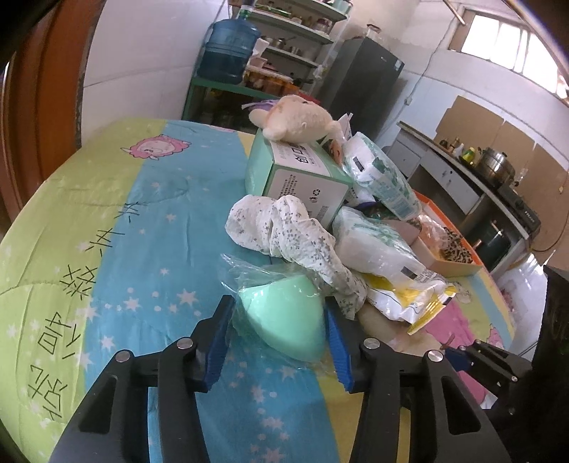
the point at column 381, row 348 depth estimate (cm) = 7.1
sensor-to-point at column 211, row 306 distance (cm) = 12.0
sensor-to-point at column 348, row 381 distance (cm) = 6.4
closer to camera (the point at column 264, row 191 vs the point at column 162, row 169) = point at column 264, row 191
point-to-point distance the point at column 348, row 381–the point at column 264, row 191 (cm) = 12.8
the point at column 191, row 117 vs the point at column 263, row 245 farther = point at column 191, row 117
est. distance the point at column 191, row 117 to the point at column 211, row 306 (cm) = 171.3
